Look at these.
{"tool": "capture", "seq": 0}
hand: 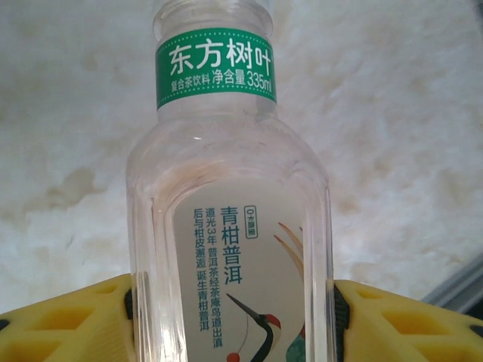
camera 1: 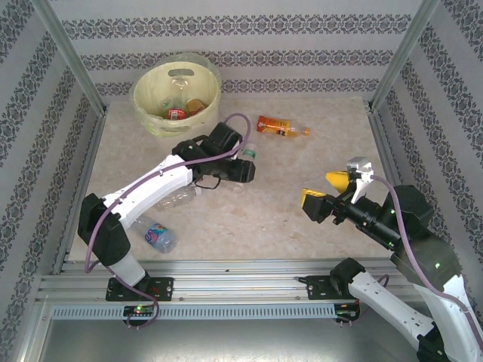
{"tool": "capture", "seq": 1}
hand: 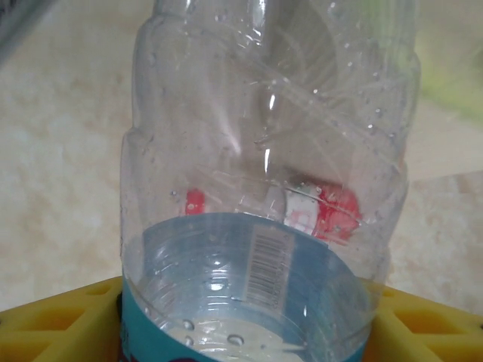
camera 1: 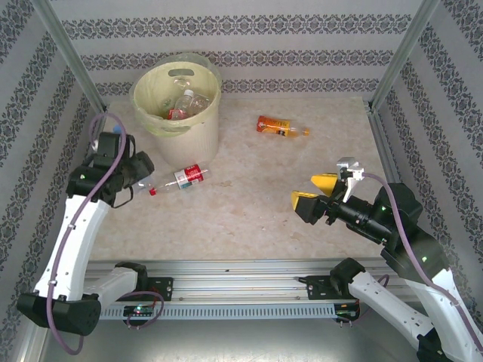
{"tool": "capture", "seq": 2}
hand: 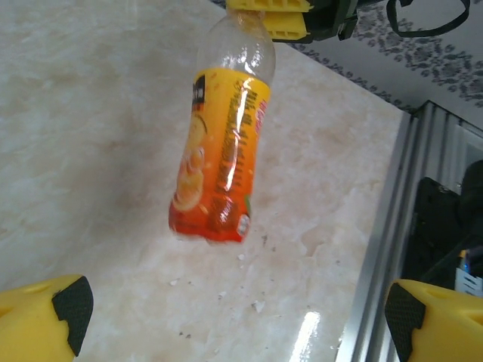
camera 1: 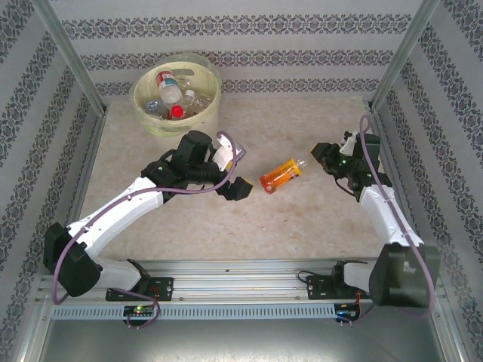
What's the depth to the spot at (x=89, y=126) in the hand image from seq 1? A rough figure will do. About 329 mm.
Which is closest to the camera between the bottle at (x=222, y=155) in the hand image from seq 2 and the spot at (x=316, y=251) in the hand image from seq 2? The bottle at (x=222, y=155) in the hand image from seq 2.
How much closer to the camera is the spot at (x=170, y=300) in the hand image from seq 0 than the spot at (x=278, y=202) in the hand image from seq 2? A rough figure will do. 337 mm.
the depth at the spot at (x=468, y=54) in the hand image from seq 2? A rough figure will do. About 526 mm.
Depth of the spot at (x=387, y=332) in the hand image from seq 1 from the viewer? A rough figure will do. About 63 mm.
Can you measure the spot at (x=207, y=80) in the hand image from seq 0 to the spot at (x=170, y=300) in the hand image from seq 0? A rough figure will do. About 58 mm.
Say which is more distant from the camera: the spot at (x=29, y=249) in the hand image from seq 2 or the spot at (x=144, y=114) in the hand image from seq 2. The spot at (x=144, y=114) in the hand image from seq 2.
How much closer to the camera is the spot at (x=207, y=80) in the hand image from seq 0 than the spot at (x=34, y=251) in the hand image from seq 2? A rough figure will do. 213 mm.
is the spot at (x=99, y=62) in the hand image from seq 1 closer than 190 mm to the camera No.
